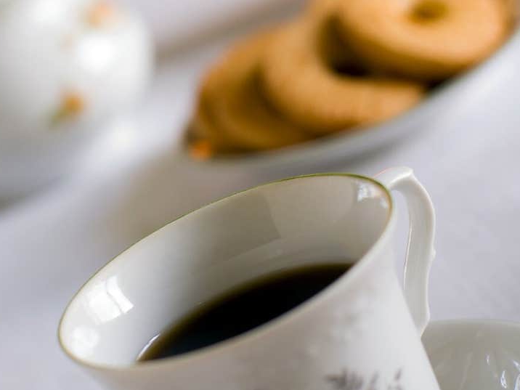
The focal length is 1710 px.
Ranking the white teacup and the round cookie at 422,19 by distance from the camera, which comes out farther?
the round cookie
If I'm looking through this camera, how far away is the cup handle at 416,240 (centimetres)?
39.8 cm
